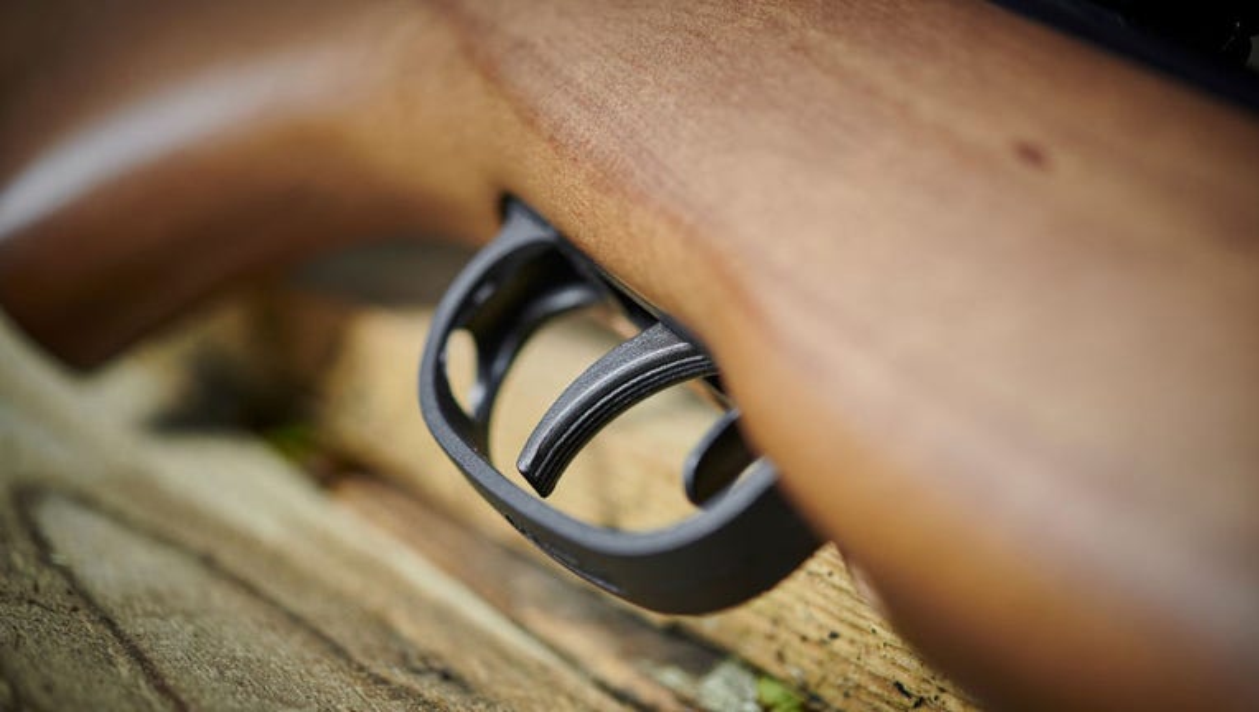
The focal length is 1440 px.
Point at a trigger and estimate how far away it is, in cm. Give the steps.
Position in the image: (607, 399)
Opposite edges: (518, 468), (683, 338)
Span in the image = sqrt((683 - 518)**2 + (468 - 338)**2) = 210 px
True span ~ 2.9 cm
Depth = focal length * true span / span in the image = 1440 * 2.9 / 210 = 19.9 cm
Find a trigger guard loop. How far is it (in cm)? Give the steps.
Position in the image: (587, 551)
Opposite edges: (445, 294), (735, 604)
Span in the image = sqrt((735 - 445)**2 + (604 - 294)**2) = 424 px
True span ~ 5.6 cm
Depth = focal length * true span / span in the image = 1440 * 5.6 / 424 = 19.0 cm
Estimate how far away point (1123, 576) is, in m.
0.142
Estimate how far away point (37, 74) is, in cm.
29.3
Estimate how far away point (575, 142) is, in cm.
19.1
